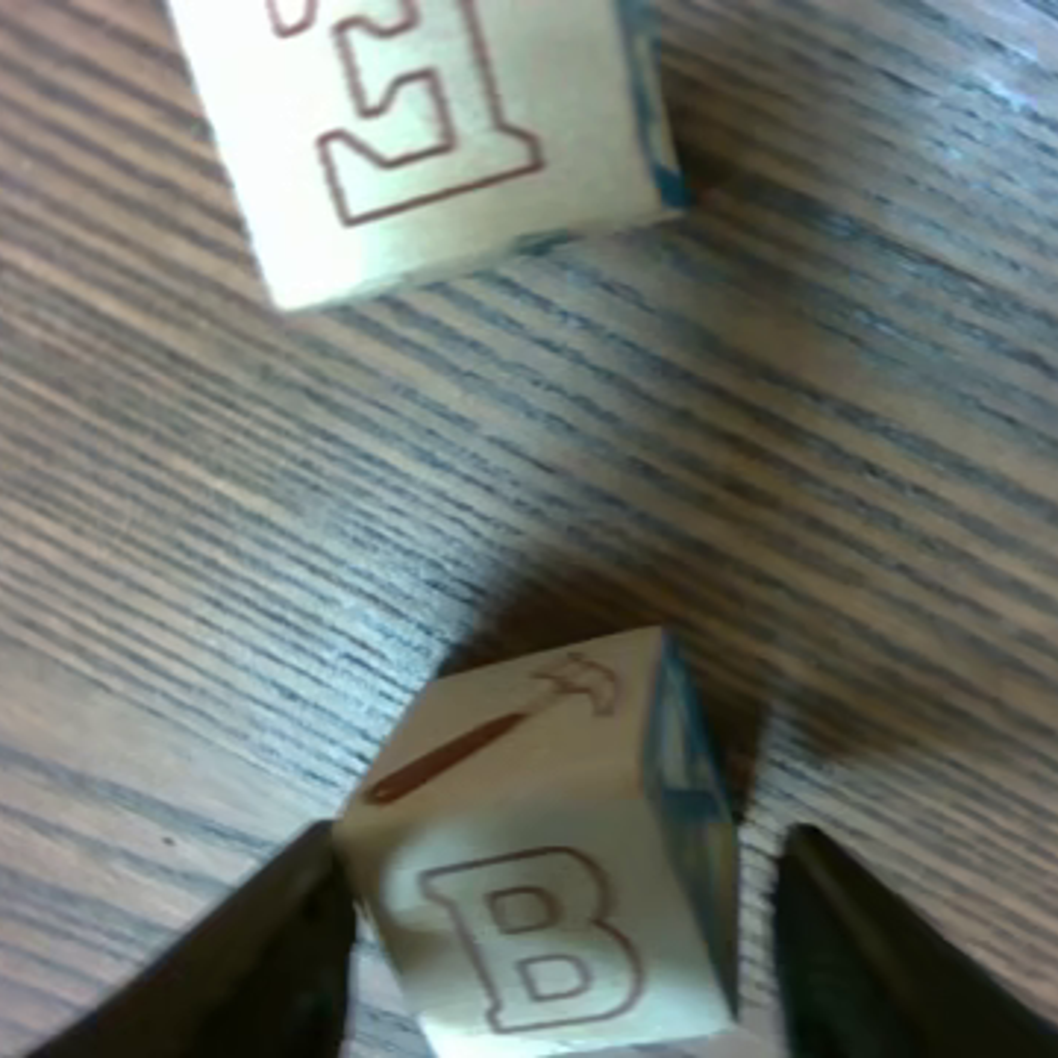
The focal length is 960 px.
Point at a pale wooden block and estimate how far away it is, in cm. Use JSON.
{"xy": [439, 127], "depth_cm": 6.5}
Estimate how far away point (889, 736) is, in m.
0.106
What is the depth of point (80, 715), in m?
0.126
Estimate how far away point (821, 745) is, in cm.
10.8
